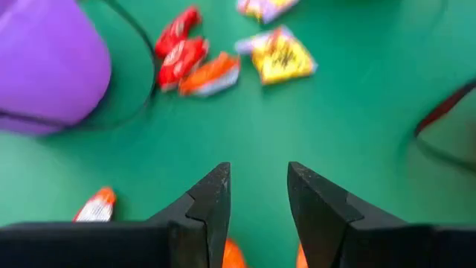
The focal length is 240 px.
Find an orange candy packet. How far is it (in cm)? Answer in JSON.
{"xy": [216, 77], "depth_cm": 26.5}
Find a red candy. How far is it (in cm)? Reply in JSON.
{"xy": [186, 56], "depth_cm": 28.5}
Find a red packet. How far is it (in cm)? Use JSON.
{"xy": [97, 211], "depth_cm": 22.5}
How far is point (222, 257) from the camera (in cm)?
8.2
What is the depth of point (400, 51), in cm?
27.7
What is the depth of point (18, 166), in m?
0.271
